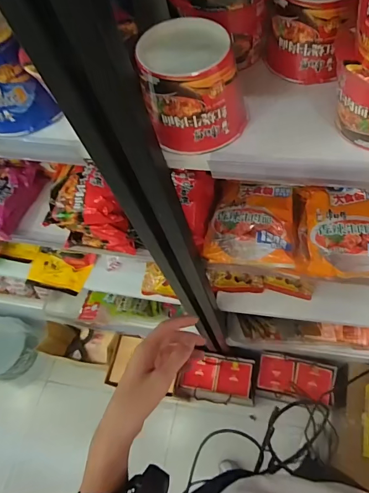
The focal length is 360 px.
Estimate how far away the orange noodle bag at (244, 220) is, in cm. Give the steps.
Edge pixels: (206, 233), (296, 233)
Real size ≈ 16.4 cm
Size in the image = 296 - 206 = 90 px
Distance from the camera = focal length · real size / size in the image = 360 · 16.4 / 90 = 65.6 cm
